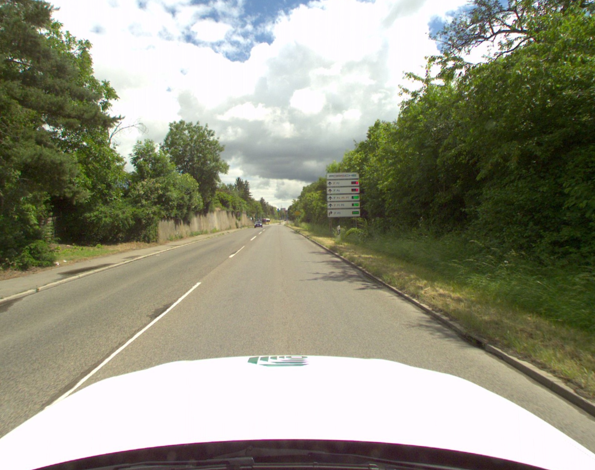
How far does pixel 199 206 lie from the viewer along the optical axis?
38095mm

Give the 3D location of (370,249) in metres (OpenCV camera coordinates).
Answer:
(3.09, 0.60, 16.24)

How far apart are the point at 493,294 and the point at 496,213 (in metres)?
3.63

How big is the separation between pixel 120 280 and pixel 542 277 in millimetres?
10346

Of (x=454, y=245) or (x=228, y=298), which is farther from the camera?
(x=454, y=245)

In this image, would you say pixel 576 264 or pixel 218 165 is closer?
pixel 576 264

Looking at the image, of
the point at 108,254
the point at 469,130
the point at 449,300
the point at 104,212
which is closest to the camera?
the point at 449,300

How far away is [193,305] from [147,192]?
1974 cm

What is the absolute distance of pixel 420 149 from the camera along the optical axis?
49.7 ft

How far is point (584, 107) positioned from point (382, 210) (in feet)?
51.0

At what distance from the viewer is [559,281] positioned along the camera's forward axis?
6266 mm

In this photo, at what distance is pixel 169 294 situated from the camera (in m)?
7.71

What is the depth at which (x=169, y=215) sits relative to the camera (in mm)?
27726

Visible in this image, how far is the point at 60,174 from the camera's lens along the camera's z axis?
462 inches

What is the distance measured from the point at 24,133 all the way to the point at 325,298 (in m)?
11.6

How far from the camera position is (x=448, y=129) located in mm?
12654

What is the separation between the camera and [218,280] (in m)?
9.08

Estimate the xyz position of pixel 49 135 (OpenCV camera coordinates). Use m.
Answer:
(-8.82, -3.47, 12.24)

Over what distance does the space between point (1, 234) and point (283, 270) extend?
9.20 m

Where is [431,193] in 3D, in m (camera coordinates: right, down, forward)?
(6.15, -1.93, 17.50)

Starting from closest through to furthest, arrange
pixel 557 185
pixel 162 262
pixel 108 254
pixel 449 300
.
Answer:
pixel 449 300 → pixel 557 185 → pixel 162 262 → pixel 108 254

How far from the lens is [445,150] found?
41.9 feet
